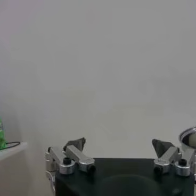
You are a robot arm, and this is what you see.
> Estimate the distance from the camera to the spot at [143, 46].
0.691 meters.
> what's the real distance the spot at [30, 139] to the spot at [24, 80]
0.296 meters.
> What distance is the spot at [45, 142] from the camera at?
0.878 meters.
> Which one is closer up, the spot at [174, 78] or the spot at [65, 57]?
The spot at [174, 78].
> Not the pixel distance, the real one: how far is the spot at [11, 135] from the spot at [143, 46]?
0.782 meters.
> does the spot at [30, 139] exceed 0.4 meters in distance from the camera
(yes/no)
Yes.
